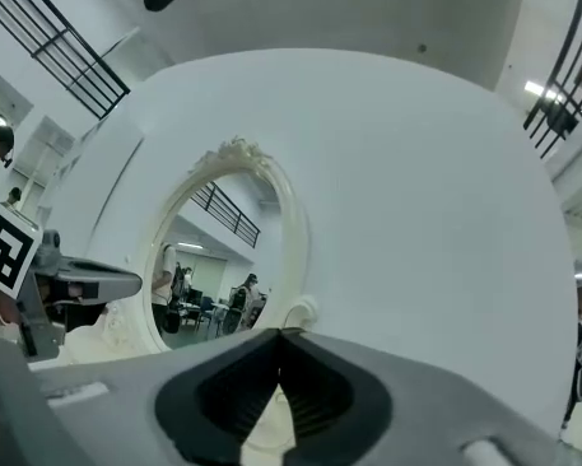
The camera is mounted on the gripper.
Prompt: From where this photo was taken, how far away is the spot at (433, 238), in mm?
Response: around 368 mm

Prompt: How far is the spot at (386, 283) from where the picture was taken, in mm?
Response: around 360 mm

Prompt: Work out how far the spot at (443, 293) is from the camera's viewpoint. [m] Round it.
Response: around 0.32 m

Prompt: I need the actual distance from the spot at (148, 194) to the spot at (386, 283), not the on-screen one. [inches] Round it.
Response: around 35 in

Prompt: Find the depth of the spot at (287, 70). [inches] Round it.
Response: around 32 in

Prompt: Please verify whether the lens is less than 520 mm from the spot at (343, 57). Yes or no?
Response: no

